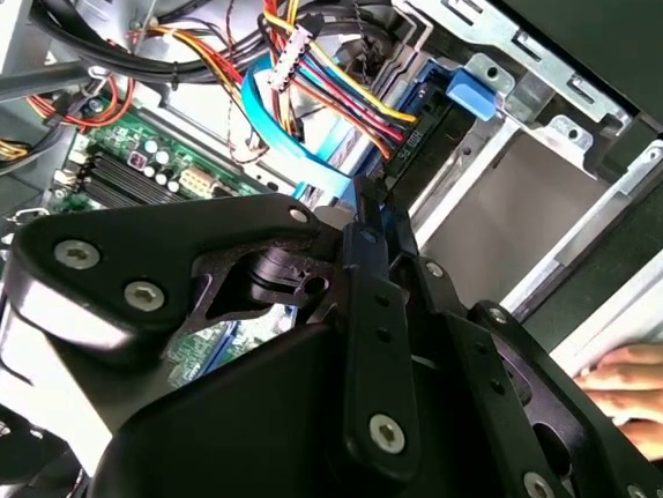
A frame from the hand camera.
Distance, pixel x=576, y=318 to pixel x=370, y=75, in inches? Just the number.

6.7

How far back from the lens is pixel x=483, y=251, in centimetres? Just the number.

25.5

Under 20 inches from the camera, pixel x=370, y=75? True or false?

True

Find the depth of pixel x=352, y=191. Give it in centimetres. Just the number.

15.3

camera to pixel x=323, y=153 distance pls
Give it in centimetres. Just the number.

24.3

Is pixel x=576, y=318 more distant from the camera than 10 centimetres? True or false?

True

